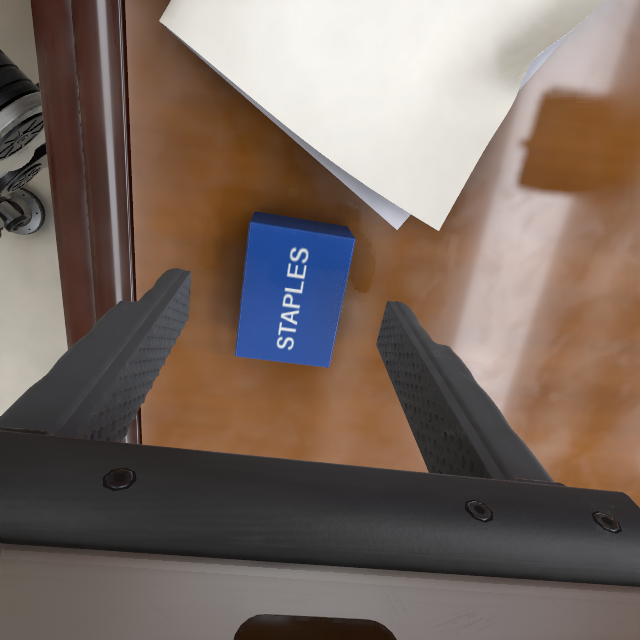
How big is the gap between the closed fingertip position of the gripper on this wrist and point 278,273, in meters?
0.02

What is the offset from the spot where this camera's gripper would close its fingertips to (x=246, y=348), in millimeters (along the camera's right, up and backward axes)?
(-23, -19, -17)

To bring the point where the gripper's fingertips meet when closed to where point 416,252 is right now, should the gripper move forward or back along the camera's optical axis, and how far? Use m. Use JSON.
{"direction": "forward", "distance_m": 0.034}

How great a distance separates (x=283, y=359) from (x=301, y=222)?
70 mm

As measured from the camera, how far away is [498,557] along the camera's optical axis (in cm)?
6.6

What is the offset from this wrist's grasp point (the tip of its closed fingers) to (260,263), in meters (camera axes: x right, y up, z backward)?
(-0.013, 0.022, 0.000)

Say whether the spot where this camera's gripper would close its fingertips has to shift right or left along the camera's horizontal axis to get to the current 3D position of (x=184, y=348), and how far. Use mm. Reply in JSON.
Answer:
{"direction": "left", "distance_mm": 64}

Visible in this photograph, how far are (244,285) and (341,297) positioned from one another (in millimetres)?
48

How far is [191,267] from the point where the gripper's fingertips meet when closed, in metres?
0.07

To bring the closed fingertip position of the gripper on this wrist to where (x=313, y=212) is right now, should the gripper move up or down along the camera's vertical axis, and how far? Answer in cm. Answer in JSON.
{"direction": "up", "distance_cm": 5.1}

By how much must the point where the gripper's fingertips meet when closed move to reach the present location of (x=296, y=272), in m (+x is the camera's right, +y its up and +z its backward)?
(0.004, 0.018, -0.003)

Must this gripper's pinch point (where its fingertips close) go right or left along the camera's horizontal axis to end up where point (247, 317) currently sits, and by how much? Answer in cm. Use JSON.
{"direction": "left", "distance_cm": 2.1}

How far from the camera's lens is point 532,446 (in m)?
0.30

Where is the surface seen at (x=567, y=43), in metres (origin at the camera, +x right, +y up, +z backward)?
(0.116, 0.130, -0.207)

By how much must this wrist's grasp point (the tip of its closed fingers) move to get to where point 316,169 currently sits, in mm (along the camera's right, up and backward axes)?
(13, 71, -14)

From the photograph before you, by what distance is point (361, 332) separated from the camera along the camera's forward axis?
0.849 feet

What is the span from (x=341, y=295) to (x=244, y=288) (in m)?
0.05

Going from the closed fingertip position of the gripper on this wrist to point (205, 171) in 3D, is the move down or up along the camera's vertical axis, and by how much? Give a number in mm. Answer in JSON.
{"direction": "up", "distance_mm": 69}

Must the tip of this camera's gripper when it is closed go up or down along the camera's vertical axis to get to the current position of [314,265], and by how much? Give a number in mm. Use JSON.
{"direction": "up", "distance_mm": 21}

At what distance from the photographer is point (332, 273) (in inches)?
8.36
